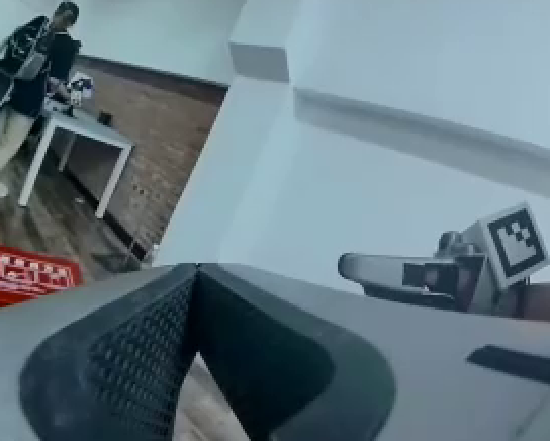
the spot at pixel (49,150) observed depth = 3.1 meters.
range to the spot at pixel (182,245) = 1.8 meters.
depth at the spot at pixel (110,179) = 2.4 meters.
the spot at pixel (148,132) depth (from camera) = 2.3 meters.
the spot at pixel (421,245) distance to camera = 1.4 meters.
farther one between the spot at pixel (33,276) and the spot at pixel (288,65) = The spot at pixel (288,65).
